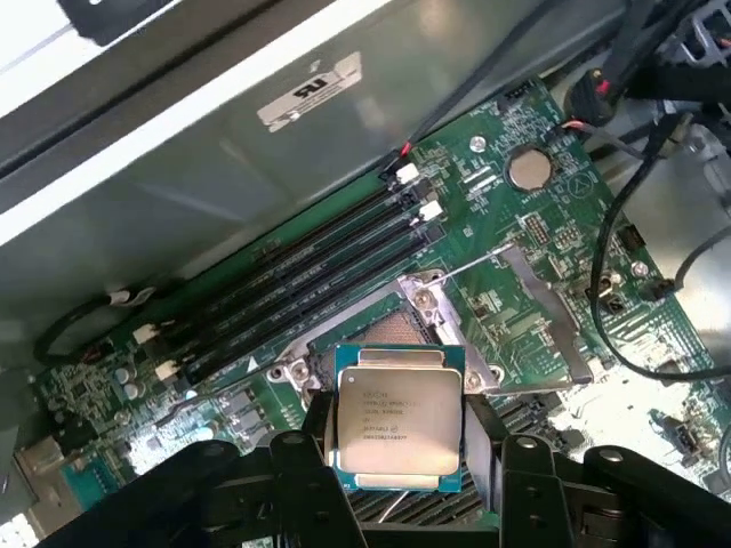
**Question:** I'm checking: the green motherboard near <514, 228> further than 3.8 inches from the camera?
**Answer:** Yes

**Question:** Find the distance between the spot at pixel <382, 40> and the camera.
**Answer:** 4.6 inches

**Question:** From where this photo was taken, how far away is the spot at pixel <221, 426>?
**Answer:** 9.3 inches

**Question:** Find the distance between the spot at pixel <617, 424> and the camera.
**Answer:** 8.9 inches

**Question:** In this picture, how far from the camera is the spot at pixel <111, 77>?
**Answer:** 3.0 inches

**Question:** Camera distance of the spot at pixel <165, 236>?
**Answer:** 6.6 inches

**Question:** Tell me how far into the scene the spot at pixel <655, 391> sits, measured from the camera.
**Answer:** 8.9 inches

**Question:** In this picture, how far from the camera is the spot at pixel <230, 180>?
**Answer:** 5.8 inches

